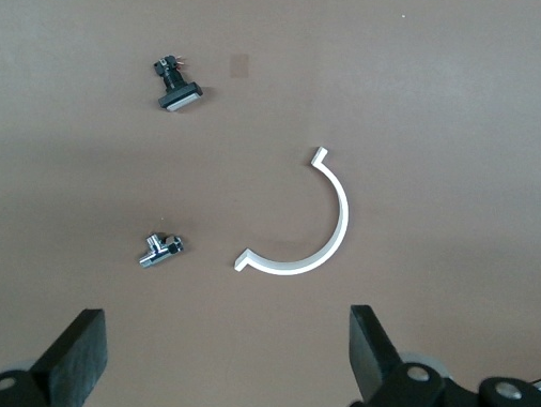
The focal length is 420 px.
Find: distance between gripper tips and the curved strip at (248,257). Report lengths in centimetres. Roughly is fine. 38 cm
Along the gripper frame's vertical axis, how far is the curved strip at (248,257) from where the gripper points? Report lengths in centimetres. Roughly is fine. 10 cm down
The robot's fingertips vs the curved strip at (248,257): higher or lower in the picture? lower
